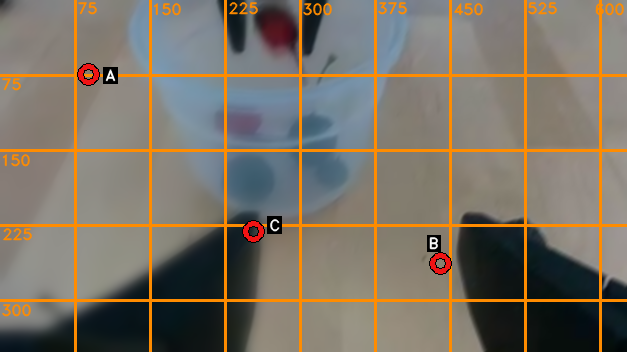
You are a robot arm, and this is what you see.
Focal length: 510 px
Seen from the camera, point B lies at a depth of 218 millimeters.
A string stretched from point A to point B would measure 231 millimeters.
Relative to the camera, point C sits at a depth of 97 millimeters.
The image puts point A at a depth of 305 millimeters.
